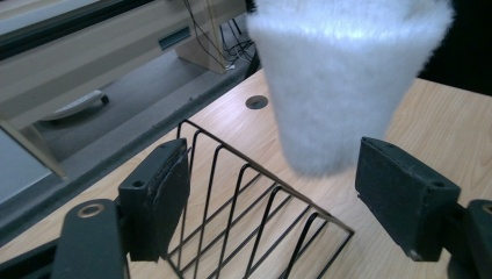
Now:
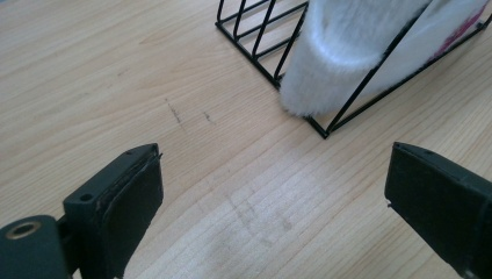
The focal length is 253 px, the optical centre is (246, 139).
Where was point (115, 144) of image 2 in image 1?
out of view
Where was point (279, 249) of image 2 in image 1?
out of view
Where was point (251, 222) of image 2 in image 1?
out of view
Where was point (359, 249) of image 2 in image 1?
out of view
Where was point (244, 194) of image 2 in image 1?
out of view
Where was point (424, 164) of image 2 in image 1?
on the gripper
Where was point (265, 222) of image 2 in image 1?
out of view
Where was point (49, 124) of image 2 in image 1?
out of view
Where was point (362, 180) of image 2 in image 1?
out of view
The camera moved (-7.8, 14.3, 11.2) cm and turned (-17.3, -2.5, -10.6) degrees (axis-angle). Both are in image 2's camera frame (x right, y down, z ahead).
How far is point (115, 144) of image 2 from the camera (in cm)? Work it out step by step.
Same point in image 1: out of view, so can't triangulate
Depth by eye ~ 19.7 cm
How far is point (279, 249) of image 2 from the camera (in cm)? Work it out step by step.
Same point in image 1: out of view, so can't triangulate
Depth by eye ~ 15.3 cm
